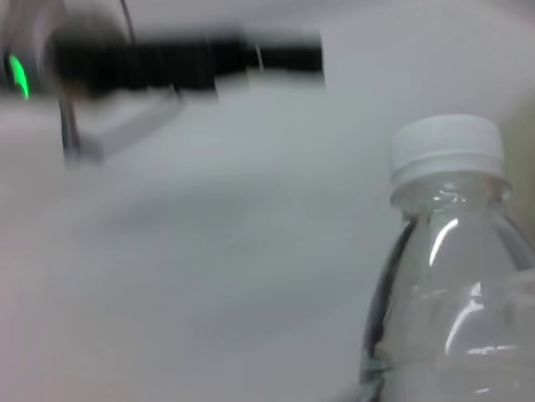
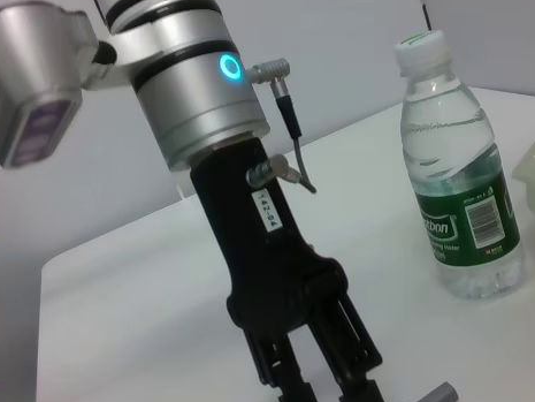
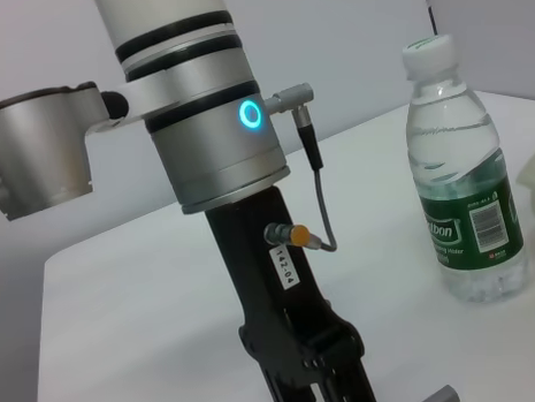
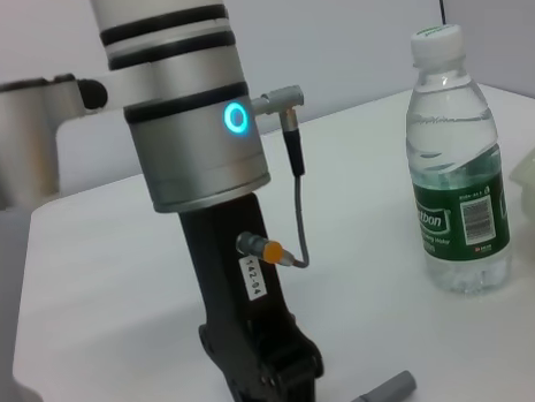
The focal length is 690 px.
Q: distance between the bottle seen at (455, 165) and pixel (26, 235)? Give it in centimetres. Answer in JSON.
{"estimate_cm": 66}
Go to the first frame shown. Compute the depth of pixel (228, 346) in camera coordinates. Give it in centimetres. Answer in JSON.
{"estimate_cm": 43}
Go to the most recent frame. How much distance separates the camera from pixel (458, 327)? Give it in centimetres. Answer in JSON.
{"estimate_cm": 45}
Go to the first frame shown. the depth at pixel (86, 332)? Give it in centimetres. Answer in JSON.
{"estimate_cm": 47}
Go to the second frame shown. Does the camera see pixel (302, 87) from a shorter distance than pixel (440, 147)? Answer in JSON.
{"estimate": false}
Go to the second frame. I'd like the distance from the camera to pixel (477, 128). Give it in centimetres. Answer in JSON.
{"estimate_cm": 43}
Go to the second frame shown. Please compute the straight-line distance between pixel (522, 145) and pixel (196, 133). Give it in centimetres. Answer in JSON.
{"estimate_cm": 45}
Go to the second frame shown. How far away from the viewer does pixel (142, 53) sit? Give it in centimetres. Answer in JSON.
{"estimate_cm": 35}
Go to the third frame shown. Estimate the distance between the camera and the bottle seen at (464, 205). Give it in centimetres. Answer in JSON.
{"estimate_cm": 44}
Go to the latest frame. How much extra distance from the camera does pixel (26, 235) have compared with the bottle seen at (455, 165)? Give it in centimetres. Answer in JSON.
{"estimate_cm": 50}
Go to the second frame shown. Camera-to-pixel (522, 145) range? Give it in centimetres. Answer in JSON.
{"estimate_cm": 70}
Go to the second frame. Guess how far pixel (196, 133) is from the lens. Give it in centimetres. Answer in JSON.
{"estimate_cm": 36}
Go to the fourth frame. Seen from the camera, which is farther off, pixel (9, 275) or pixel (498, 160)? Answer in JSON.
{"estimate": "pixel (9, 275)"}
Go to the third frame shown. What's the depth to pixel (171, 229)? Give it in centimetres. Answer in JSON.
{"estimate_cm": 85}
